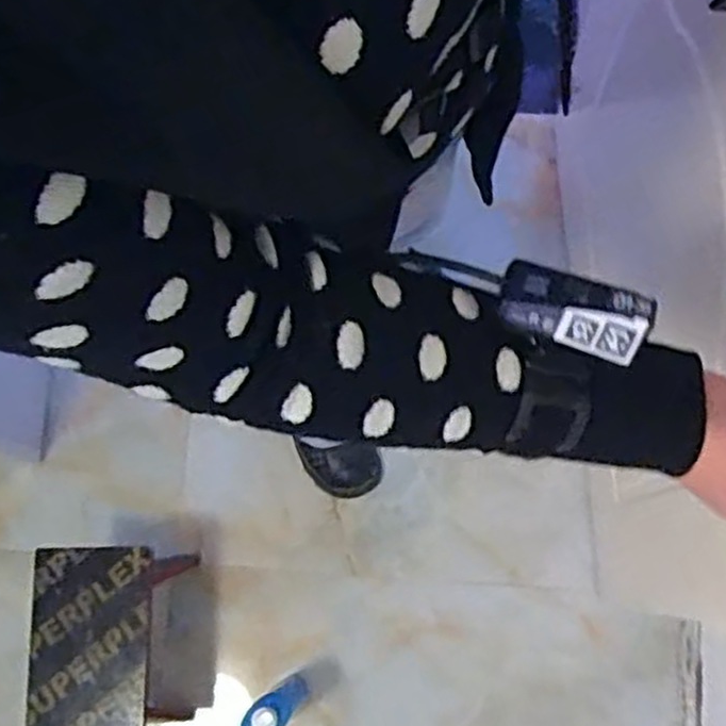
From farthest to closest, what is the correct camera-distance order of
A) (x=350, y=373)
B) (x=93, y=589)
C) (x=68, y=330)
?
(x=93, y=589) → (x=350, y=373) → (x=68, y=330)

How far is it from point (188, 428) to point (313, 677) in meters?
0.425

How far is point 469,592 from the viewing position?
126.1 centimetres

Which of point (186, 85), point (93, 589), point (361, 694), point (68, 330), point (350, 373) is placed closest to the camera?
point (186, 85)

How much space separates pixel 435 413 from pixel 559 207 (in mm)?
1041

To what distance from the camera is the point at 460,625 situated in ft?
4.142

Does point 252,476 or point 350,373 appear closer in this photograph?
point 350,373

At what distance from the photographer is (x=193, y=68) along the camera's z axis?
23.0 centimetres

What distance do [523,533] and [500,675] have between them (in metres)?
0.211

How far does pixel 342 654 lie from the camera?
1.274 m

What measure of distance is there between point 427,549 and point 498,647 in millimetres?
178

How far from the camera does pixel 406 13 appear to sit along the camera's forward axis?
28.2 centimetres

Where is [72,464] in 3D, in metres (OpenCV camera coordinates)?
(-0.440, 0.155, 1.311)

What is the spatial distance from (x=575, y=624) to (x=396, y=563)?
0.279 meters

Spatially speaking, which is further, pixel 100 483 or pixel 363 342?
pixel 100 483

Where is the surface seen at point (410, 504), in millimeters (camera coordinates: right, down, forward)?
(73, 217, 1300)

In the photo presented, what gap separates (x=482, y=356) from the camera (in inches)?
15.63

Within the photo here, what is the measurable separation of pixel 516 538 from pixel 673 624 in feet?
0.856

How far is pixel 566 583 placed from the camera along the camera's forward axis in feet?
4.102

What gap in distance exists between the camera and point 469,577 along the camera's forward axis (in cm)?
126.5

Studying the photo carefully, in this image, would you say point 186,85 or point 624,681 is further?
point 624,681

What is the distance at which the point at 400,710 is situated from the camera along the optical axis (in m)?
1.252

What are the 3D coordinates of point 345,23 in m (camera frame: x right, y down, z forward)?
(-0.005, -0.103, 0.265)
